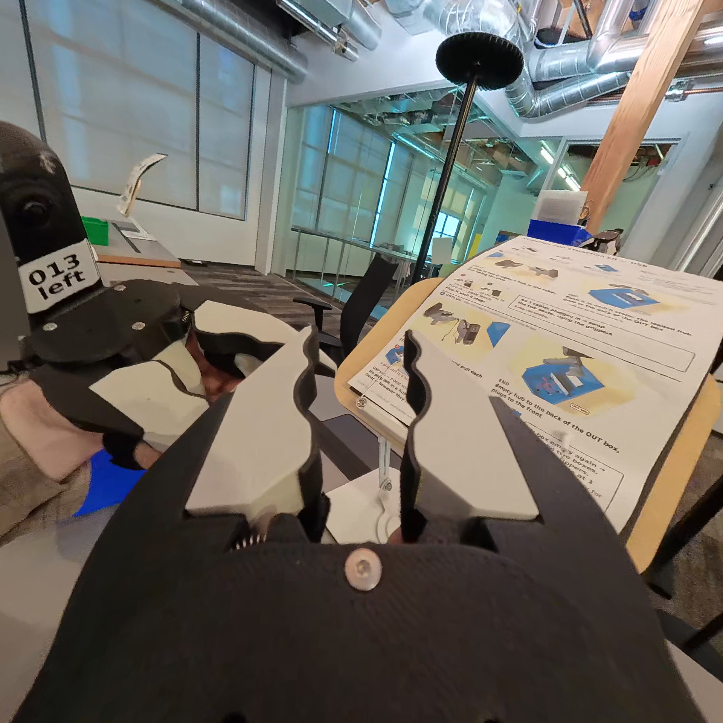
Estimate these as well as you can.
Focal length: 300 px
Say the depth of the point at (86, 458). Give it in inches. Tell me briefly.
From where the picture was taken, the point at (86, 458) is about 9 inches away.
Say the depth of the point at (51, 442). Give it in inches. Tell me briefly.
From where the picture was taken, the point at (51, 442) is about 8 inches away.
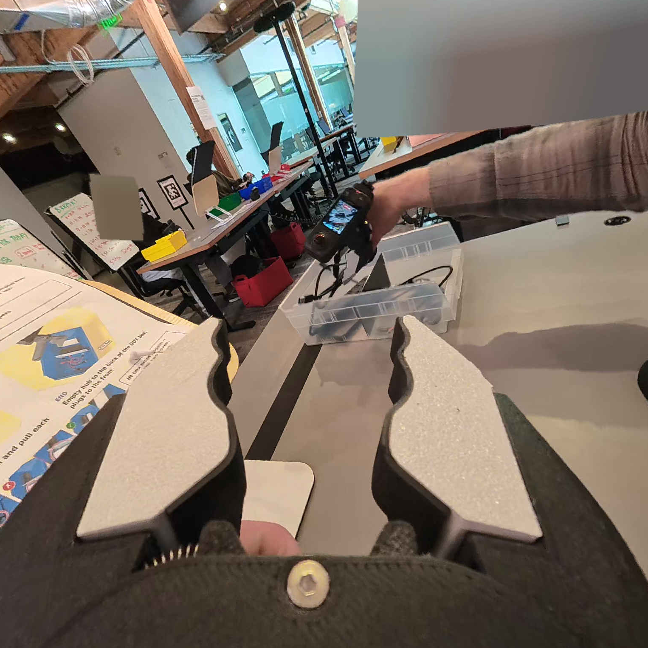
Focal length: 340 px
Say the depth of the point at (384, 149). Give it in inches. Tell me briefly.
From where the picture was taken, the point at (384, 149) is about 82 inches away.
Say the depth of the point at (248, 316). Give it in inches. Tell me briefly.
From where the picture was taken, the point at (248, 316) is about 115 inches away.
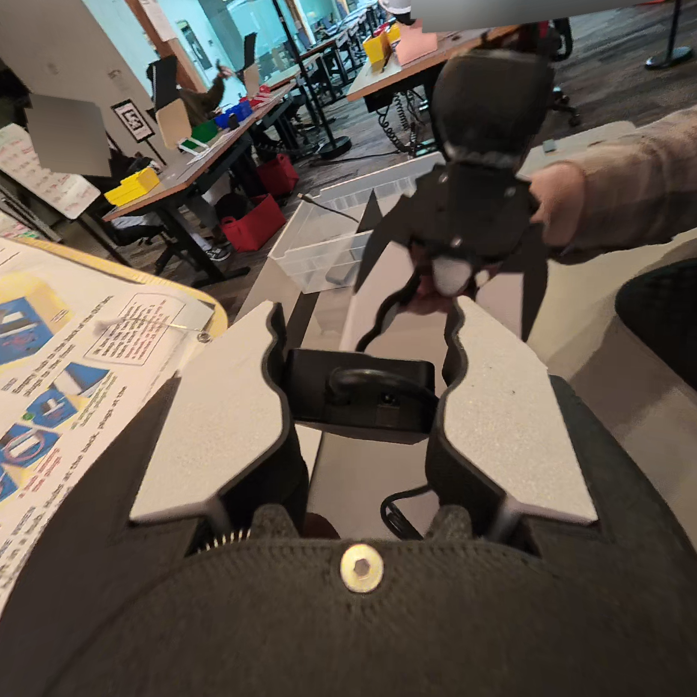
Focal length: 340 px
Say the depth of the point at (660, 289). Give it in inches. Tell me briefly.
From where the picture was taken, the point at (660, 289) is about 13 inches away.
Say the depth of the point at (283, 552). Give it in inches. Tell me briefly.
From where the picture was taken, the point at (283, 552) is about 2 inches away.
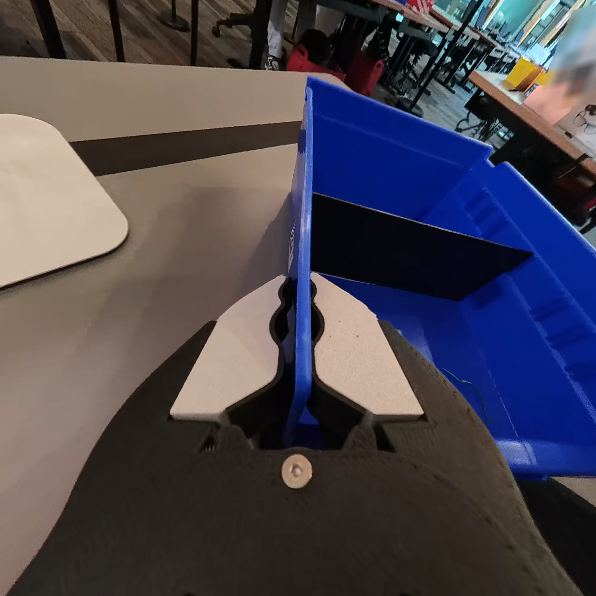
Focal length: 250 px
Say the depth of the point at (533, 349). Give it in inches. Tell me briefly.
From where the picture was taken, the point at (533, 349) is about 8 inches away.
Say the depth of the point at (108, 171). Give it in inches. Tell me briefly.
From where the picture was taken, the point at (108, 171) is about 9 inches away.
